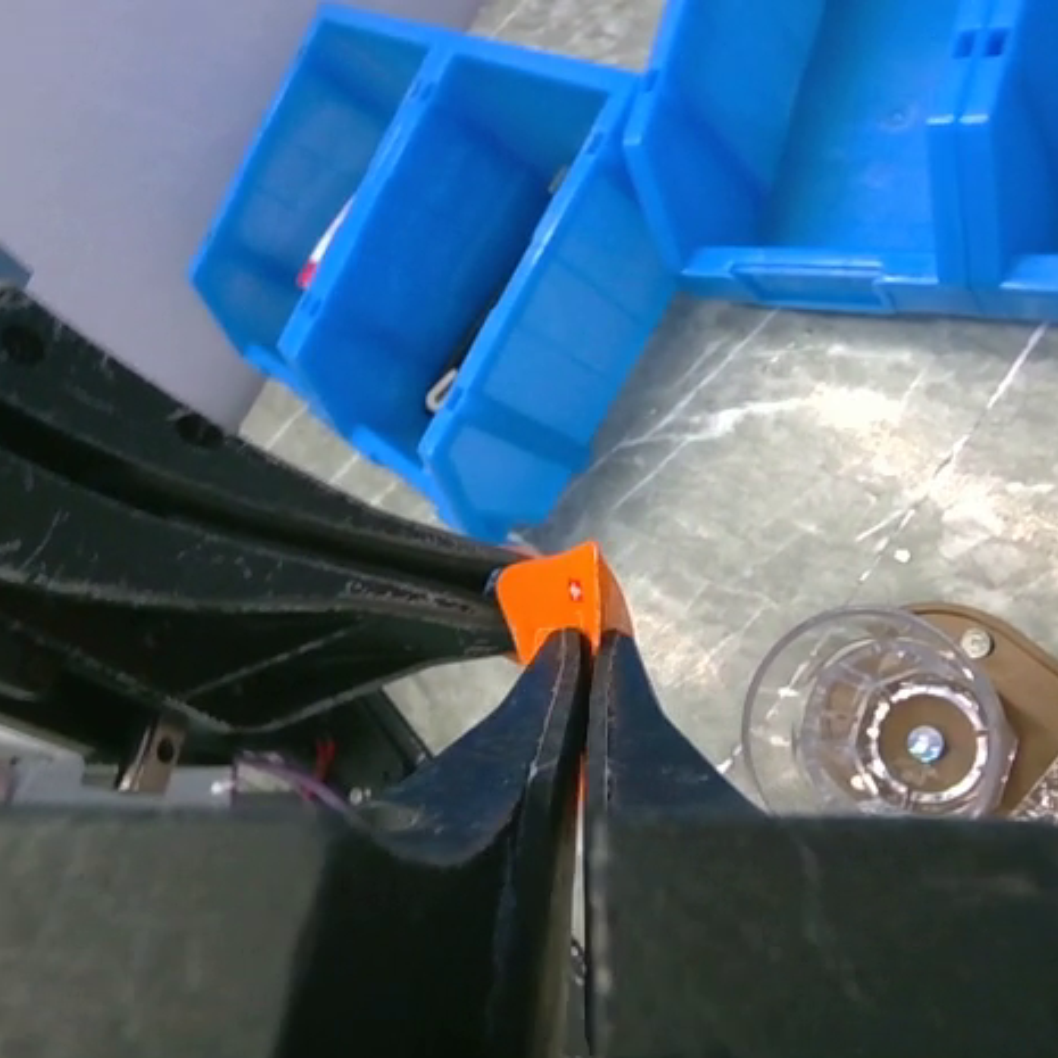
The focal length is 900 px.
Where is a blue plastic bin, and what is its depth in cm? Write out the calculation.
Position in the image: (494, 251)
Edge pixels: (353, 440), (545, 56)
Apparent size = sqrt((545 - 353)^2 + (440 - 56)^2) = 429 px
Actual size: about 25.0 cm
Distance = focal length * actual size / apparent size = 900 * 25.0 / 429 = 52.4 cm
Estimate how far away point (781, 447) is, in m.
0.453
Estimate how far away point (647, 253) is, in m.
0.470
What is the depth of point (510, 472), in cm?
48.5
